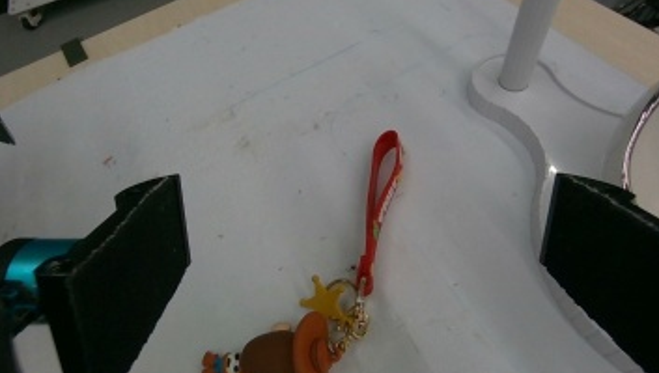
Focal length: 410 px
What's the depth of pixel column 450, row 92 in this frame?
Answer: Maybe 0.305 m.
How far away from the viewer does pixel column 30, row 370 sit?
Answer: Around 0.235 m.
Work out how far pixel column 450, row 92 is from pixel column 239, row 88.
Answer: Estimated: 0.169 m.
pixel column 575, row 38 further from lens than pixel column 81, row 0
Answer: no
Tell me the distance from the viewpoint to pixel column 206, row 189.
Answer: Roughly 0.284 m from the viewpoint.
